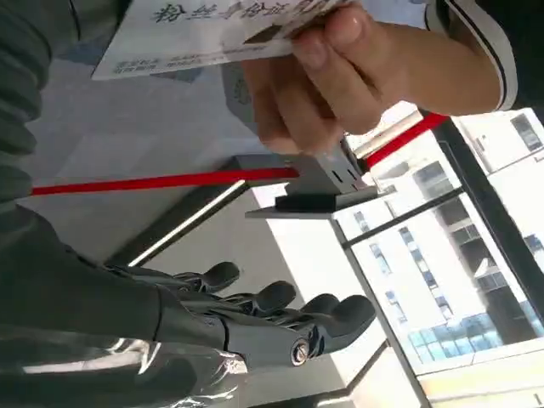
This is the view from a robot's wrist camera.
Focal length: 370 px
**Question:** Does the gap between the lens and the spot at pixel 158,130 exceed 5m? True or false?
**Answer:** False.

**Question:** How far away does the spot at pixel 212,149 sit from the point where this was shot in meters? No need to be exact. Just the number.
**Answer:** 3.1

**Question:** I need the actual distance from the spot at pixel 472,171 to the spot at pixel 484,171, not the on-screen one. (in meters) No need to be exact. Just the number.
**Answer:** 0.1

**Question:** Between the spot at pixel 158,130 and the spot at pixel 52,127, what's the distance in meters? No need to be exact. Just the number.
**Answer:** 0.7

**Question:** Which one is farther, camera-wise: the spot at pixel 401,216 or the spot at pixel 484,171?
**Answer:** spot at pixel 401,216

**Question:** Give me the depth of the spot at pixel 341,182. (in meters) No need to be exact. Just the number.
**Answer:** 1.1

